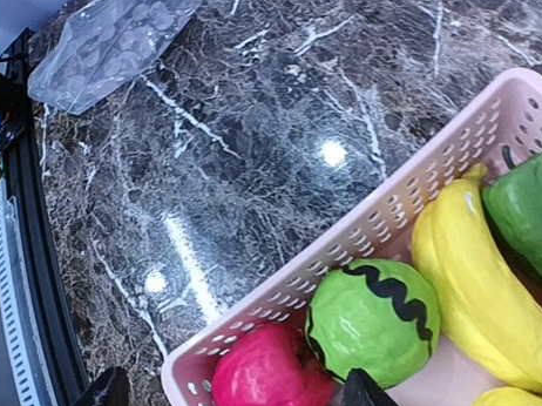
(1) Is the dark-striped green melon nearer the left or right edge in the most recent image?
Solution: Right.
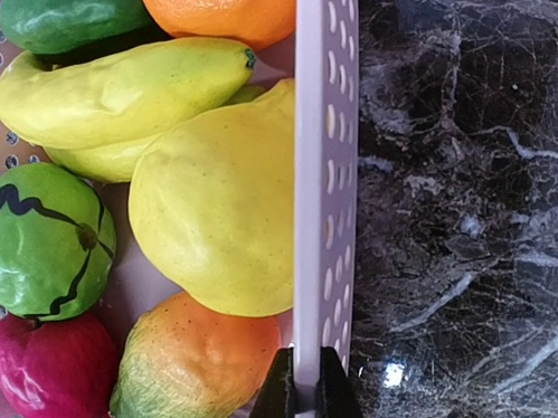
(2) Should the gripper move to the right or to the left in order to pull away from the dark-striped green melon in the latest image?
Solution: Right.
